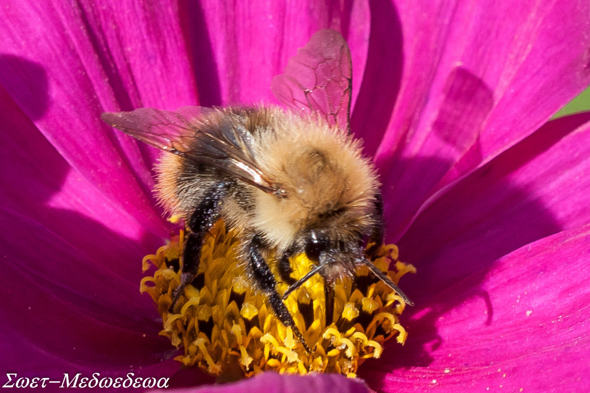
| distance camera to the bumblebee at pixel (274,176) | 47 millimeters |
